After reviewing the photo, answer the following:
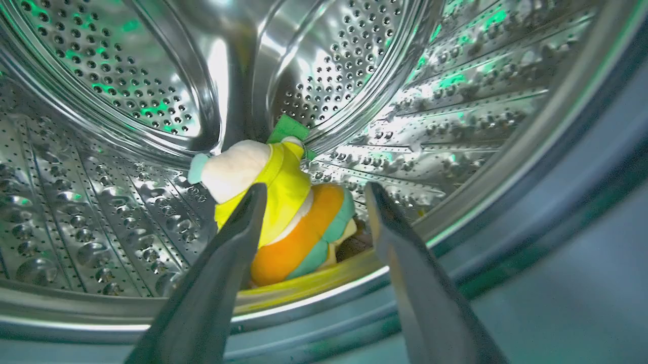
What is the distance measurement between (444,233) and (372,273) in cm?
4.7

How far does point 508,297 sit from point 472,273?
0.02 m

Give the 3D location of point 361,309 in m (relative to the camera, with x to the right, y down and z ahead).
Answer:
(0.022, 0.073, 0.135)

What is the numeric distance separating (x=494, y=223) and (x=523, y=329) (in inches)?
1.70

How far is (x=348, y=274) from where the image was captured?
0.15 meters

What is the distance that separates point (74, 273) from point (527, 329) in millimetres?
231

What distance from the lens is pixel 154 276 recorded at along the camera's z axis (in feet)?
0.55

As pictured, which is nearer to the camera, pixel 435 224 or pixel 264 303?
pixel 435 224

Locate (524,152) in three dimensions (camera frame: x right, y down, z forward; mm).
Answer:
(90, -11, 106)

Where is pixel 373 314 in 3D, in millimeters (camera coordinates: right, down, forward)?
(28, 74, 131)

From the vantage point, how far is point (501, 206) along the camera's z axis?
0.365 feet

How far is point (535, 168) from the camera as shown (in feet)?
0.34

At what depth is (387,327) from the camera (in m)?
0.13

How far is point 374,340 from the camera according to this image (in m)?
0.12

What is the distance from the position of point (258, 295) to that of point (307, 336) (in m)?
0.04

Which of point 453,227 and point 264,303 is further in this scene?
point 264,303

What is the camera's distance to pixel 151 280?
0.536ft

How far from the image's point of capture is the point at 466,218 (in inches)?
4.63

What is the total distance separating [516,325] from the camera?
0.09 meters

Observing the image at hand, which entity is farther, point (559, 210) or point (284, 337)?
point (284, 337)
